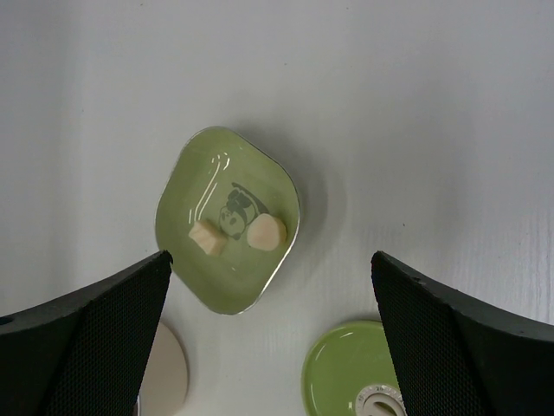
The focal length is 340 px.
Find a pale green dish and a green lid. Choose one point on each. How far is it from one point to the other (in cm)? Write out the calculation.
Pale green dish: at (199, 173), depth ≈ 32.7 cm
Green lid: at (346, 381), depth ≈ 25.9 cm
Offset across the image ≈ 21.0 cm
Depth offset = 32.7 - 25.9 = 6.8 cm
Straight-line distance = √(offset across the image² + depth offset²) = √(21.0² + 6.8²) = 22.1 cm
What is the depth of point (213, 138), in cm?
30.3
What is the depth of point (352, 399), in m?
0.26
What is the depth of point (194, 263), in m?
0.33
